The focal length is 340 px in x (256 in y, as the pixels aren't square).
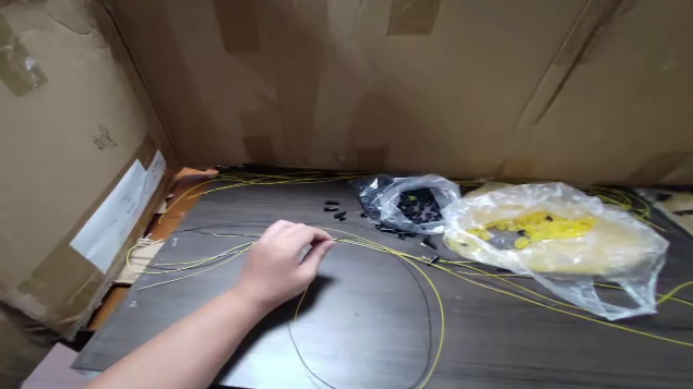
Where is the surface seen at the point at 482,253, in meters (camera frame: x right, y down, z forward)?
(0.175, 0.104, 0.478)

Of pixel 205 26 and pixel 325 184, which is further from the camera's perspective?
pixel 325 184

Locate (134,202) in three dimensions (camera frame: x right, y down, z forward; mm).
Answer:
(-322, 17, 481)

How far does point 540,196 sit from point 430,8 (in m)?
0.37

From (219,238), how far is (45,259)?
0.21 m

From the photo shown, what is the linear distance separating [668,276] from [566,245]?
0.608ft

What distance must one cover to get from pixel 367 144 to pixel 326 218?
19.3 cm

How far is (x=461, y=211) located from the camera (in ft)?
1.78

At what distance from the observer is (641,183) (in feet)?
2.24

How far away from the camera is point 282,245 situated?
0.36 meters

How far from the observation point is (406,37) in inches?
18.36

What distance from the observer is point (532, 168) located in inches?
25.27

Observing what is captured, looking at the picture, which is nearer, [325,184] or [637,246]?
[637,246]

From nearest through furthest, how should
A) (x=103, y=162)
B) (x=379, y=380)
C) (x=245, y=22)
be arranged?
(x=379, y=380) < (x=103, y=162) < (x=245, y=22)

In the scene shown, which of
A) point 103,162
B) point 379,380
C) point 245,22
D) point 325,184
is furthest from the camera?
point 325,184

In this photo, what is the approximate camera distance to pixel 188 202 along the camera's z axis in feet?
1.95

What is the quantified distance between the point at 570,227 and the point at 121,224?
655 millimetres

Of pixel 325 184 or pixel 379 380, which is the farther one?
pixel 325 184

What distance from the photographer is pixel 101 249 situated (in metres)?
0.40

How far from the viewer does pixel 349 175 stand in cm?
66.8

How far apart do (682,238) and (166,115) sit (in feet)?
2.81

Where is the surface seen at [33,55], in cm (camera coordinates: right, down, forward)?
(-30.8, -18.3, 30.5)

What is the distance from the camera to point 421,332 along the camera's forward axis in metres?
0.39
